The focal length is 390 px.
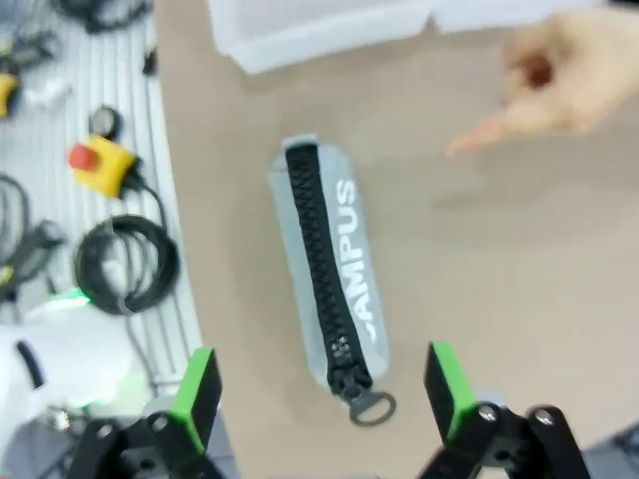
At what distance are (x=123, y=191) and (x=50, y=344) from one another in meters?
0.246

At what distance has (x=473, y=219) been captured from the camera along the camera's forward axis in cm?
36.2

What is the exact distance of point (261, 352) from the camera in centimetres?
37.7

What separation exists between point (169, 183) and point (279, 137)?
0.226 metres

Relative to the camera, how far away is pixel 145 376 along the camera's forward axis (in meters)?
0.511

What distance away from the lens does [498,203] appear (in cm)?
35.9

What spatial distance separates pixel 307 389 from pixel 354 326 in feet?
0.395

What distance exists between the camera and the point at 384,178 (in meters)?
0.372

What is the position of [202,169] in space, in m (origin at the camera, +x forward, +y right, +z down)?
(0.390, -0.122, -0.073)

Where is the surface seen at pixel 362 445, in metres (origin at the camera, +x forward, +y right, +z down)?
(0.364, 0.045, 0.214)

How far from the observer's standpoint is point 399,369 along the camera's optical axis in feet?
1.194

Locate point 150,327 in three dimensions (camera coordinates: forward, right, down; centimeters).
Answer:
(52.4, -24.9, 12.9)

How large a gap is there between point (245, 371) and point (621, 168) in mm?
476

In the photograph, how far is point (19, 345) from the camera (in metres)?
0.323

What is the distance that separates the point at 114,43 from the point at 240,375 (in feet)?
1.929

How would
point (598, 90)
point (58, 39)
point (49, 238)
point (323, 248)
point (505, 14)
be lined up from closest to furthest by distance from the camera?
point (598, 90)
point (323, 248)
point (505, 14)
point (49, 238)
point (58, 39)

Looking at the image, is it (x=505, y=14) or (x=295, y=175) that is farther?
(x=505, y=14)

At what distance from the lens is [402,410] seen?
0.362m

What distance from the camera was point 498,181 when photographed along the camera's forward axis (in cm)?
36.0

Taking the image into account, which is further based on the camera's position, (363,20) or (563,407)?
(563,407)

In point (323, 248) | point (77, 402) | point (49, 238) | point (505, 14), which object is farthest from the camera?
point (49, 238)

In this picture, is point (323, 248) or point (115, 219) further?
point (115, 219)

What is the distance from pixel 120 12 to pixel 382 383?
0.729 meters
